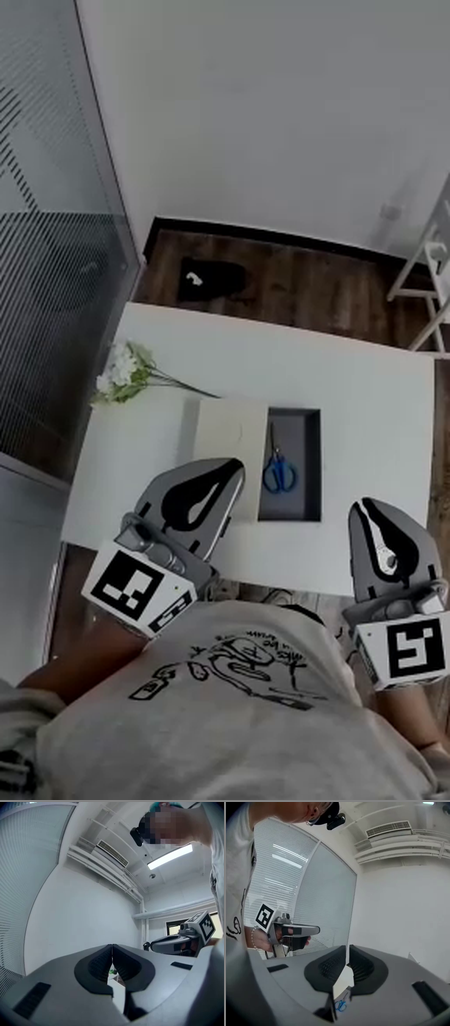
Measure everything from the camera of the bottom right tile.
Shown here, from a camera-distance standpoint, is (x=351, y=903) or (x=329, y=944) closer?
(x=329, y=944)

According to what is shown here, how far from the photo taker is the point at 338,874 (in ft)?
3.460

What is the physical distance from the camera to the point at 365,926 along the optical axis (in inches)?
54.03

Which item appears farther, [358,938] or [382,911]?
[358,938]

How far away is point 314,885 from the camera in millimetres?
813

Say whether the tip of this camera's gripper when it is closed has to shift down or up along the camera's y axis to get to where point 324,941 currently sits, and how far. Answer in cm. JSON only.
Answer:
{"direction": "down", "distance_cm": 38.3}

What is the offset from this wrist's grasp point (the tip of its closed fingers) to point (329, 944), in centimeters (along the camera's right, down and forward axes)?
(-16.3, 47.1, 98.5)

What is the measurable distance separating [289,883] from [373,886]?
1605 mm

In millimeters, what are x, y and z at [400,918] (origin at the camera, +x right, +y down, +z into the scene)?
(1128, 80, 886)

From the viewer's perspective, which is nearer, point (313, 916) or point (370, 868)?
point (313, 916)

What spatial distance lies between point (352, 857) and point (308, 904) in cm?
144.7

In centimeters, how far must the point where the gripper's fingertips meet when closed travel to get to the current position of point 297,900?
78.1

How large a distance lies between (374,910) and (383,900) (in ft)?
0.986

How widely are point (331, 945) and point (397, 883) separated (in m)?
1.795

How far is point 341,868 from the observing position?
3.570 ft

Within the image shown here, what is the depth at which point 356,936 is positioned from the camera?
58.62 inches

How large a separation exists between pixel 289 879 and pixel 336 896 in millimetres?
720

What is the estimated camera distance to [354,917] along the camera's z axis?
1.476m

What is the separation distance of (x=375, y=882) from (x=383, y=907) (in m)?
0.677

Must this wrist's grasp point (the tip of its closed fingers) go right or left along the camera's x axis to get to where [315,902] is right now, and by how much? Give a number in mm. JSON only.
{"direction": "left", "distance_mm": 301}

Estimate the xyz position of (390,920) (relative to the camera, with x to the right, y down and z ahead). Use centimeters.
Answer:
(99.3, 11.6, 101.9)

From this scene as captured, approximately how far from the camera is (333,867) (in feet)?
3.162

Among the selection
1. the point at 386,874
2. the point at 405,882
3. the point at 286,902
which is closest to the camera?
the point at 286,902

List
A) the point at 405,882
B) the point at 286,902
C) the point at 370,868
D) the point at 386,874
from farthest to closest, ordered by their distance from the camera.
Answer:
the point at 370,868, the point at 386,874, the point at 405,882, the point at 286,902

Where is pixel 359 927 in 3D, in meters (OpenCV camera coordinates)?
(0.494, 0.317, 1.482)

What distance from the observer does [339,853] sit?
0.972 metres

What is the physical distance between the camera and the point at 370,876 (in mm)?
1473
